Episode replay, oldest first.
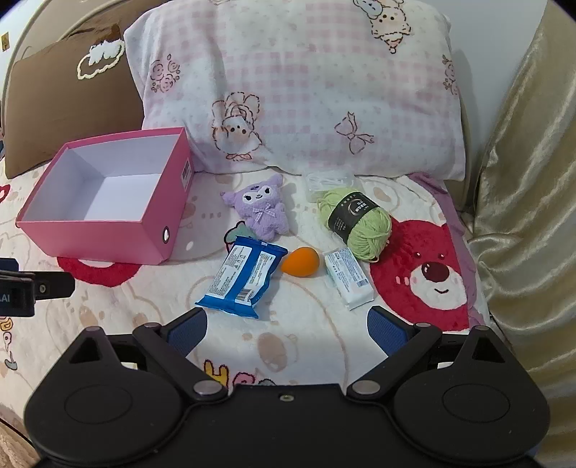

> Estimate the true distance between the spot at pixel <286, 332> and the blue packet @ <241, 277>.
9.5 cm.
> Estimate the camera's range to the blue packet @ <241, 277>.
35.8 cm.
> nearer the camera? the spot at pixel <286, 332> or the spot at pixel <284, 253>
The spot at pixel <286, 332>.
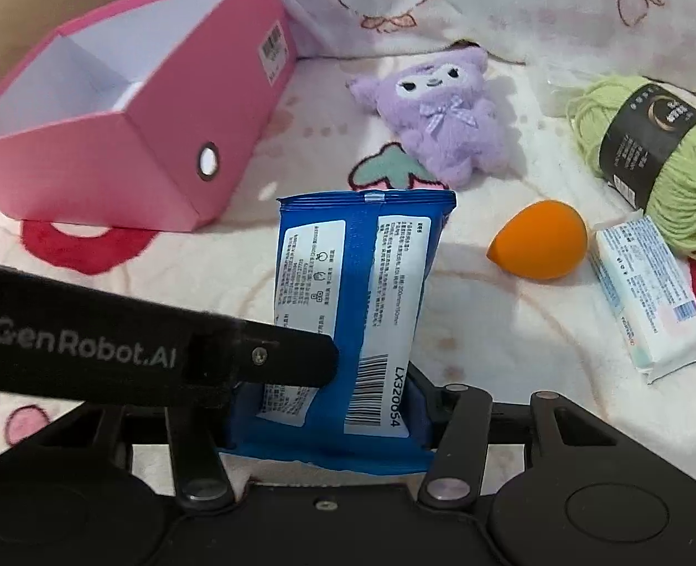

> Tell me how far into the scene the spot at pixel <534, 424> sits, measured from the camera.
7.8 cm.
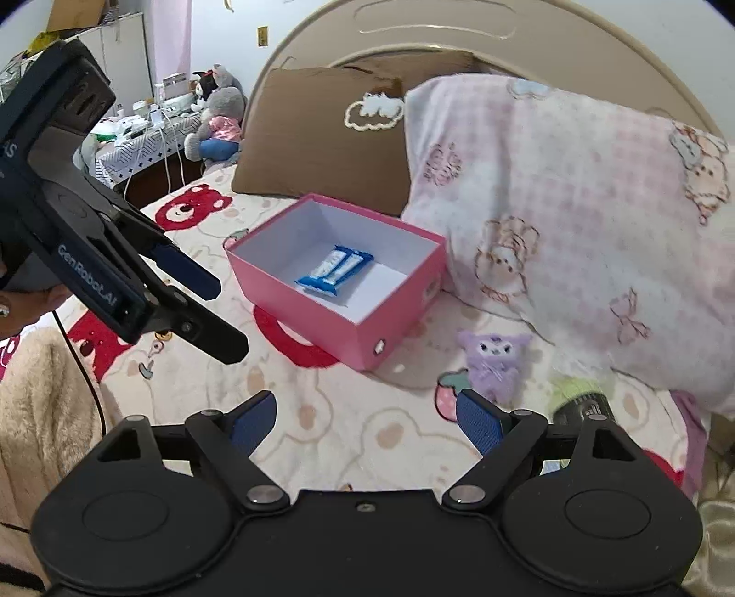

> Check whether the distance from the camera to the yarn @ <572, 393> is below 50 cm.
Yes.
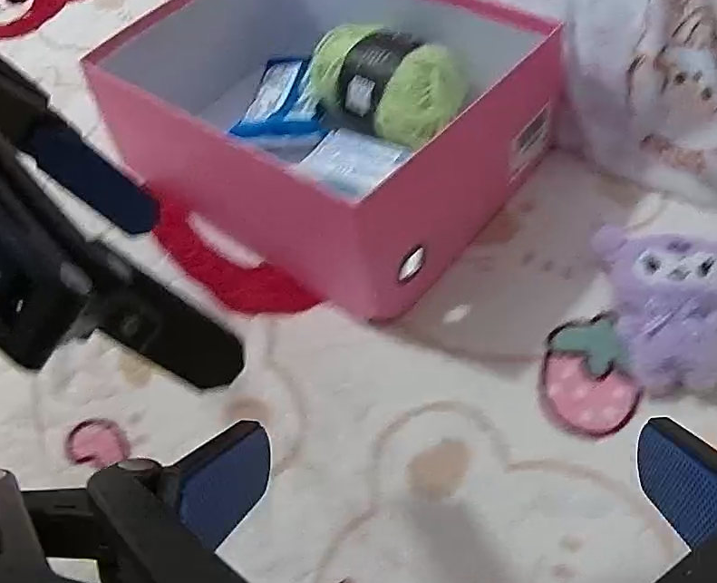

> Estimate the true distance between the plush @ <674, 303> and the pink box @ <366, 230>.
17.3 cm.
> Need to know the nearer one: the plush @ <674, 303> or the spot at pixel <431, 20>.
The plush @ <674, 303>.
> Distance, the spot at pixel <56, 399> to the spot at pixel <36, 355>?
31.3 cm.
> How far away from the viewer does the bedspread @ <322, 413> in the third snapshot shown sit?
42.3 cm.
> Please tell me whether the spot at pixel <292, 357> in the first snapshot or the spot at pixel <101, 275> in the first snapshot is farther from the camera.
The spot at pixel <101, 275> in the first snapshot.
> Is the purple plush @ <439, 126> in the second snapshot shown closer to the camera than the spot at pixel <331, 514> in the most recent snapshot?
Yes.
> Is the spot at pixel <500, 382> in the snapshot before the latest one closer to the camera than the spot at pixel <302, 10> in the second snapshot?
No.
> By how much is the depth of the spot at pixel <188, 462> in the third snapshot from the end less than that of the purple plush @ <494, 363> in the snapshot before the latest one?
34.9 cm.
